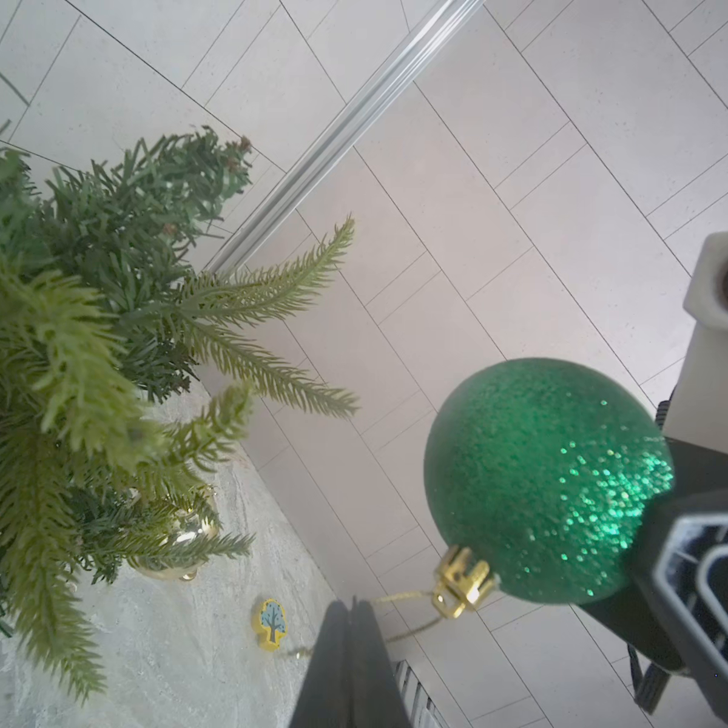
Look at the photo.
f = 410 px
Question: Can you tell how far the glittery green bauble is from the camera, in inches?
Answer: 3

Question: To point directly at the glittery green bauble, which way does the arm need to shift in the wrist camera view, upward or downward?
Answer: up

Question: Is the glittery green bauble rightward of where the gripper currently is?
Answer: Yes

